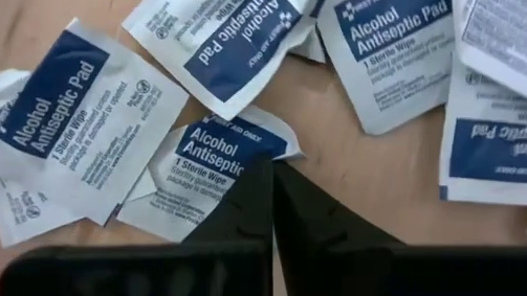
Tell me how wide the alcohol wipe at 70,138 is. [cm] about 3.4cm
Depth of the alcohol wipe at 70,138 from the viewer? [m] about 0.084m
